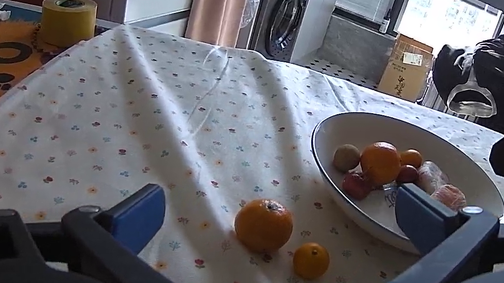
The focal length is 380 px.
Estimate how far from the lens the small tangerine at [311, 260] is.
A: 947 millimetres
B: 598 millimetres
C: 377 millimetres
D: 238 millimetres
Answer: D
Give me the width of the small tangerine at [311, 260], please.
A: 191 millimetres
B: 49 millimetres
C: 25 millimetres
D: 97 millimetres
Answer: C
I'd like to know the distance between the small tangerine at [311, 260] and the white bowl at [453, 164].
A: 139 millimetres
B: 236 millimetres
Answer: B
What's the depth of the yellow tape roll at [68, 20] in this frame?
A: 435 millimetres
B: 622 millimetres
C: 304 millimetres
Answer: A
